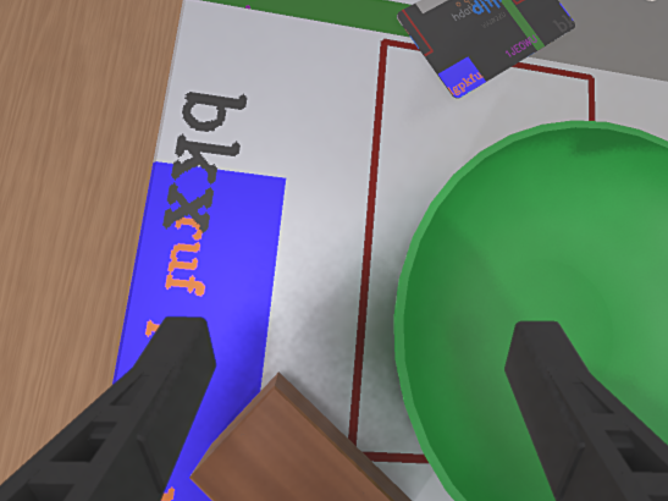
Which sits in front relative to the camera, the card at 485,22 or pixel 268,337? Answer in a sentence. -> Comparing how far the card at 485,22 and pixel 268,337 are from the camera, the nearer is pixel 268,337.
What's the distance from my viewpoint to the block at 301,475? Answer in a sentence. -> The block at 301,475 sits 135 mm from the camera.
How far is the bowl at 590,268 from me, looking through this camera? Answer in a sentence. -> The range from the camera to the bowl at 590,268 is 190 mm.
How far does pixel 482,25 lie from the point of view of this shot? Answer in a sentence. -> Seen from the camera, pixel 482,25 lies at a depth of 210 mm.
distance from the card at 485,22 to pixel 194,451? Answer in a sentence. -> The card at 485,22 and pixel 194,451 sit about 243 mm from each other.
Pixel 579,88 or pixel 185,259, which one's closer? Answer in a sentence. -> Of pixel 579,88 and pixel 185,259, the one nearer the lens is pixel 185,259.
